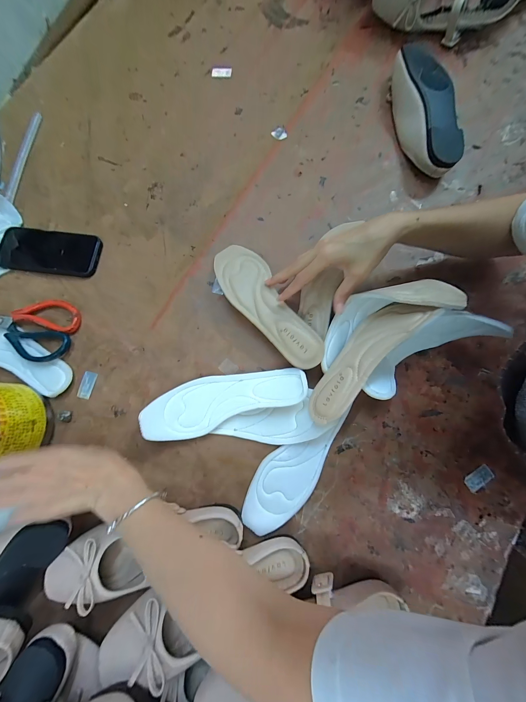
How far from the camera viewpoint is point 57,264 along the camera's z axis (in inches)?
23.91

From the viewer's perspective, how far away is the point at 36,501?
272 mm

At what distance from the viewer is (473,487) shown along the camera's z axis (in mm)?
350

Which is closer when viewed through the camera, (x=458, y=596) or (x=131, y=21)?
(x=458, y=596)

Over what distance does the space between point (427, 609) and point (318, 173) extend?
2.198ft

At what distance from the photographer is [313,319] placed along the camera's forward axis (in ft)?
1.23

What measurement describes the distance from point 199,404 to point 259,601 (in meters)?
0.23

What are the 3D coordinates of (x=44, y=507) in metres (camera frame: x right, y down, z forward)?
(-0.237, 0.170, 0.272)

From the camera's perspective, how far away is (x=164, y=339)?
403 millimetres

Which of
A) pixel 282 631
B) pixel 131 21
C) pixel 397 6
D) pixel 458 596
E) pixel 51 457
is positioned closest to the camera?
pixel 282 631

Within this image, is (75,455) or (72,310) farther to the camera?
(72,310)

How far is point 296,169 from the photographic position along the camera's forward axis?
0.45 metres

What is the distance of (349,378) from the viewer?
32.8 centimetres

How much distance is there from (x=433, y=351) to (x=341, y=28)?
682 millimetres

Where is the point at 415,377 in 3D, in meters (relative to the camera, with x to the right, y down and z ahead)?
(0.230, 0.040, 0.379)

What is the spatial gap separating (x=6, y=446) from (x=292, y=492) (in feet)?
1.21

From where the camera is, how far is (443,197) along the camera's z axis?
43.2 centimetres

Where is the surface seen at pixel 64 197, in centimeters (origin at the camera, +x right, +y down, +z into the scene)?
(-37.8, -29.2, 47.9)

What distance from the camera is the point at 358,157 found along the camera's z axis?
1.482 feet

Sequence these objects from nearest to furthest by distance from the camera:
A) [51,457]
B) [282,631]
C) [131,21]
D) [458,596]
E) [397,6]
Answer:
[282,631] < [51,457] < [458,596] < [397,6] < [131,21]

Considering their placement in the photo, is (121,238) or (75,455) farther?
(121,238)

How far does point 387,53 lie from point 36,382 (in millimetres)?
828

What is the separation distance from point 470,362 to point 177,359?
0.45 meters
